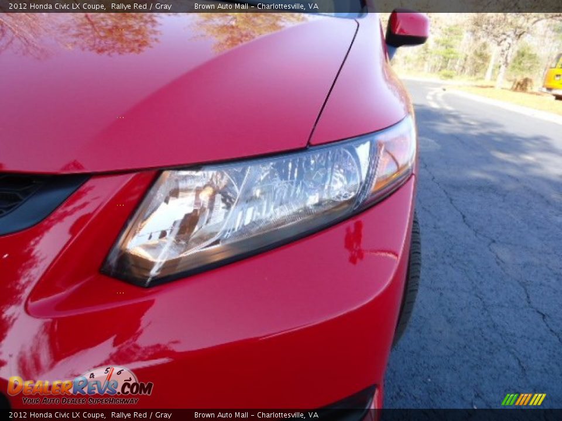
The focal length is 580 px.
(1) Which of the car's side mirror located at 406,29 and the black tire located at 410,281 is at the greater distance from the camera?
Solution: the car's side mirror
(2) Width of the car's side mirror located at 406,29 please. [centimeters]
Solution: approx. 21.0 centimeters
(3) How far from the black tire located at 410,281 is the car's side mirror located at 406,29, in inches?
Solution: approx. 55.7 inches
